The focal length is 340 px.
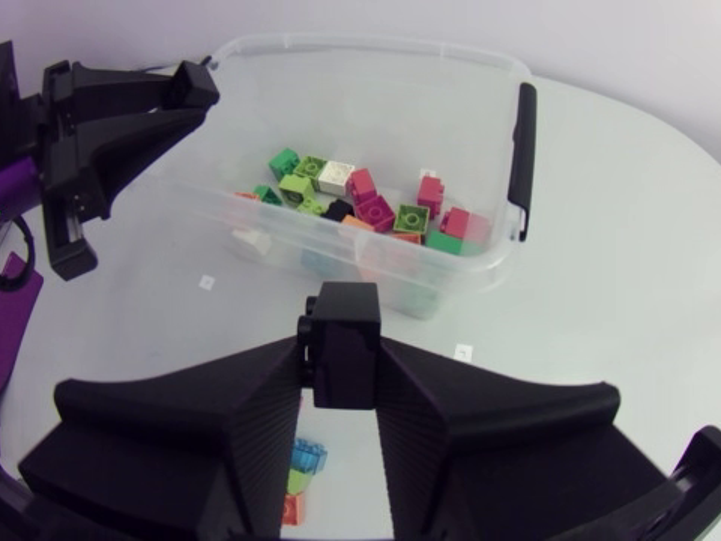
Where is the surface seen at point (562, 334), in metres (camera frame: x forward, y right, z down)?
(0.287, 0.197, 0.064)

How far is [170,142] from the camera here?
15.5cm

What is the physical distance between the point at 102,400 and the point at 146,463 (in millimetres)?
13

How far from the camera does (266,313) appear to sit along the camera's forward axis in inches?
13.26

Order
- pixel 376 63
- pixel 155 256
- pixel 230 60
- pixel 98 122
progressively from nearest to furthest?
pixel 98 122
pixel 376 63
pixel 230 60
pixel 155 256

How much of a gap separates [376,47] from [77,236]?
0.829 ft

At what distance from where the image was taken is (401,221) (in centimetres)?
34.4

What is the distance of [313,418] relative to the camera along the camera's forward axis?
0.29 meters

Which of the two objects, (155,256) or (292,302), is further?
(155,256)

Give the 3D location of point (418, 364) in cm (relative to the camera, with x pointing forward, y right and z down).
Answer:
(7.2, 1.3, 2.0)

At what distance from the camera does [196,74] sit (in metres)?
0.15

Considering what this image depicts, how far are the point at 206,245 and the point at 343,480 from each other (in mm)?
300

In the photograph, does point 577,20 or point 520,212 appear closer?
point 520,212

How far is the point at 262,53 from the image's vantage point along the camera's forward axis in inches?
10.50

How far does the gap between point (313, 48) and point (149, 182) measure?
0.18 m

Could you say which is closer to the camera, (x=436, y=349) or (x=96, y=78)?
(x=96, y=78)

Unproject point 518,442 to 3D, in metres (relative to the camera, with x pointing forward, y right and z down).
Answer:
(0.043, 0.024, 0.026)

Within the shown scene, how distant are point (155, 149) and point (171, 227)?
29.0cm

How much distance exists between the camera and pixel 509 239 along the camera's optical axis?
14.7 centimetres

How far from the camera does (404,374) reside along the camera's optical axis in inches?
2.69

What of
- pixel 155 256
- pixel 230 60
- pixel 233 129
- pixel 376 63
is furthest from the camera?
pixel 155 256

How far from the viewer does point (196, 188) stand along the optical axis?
18.2 centimetres

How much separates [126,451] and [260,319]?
0.31 metres
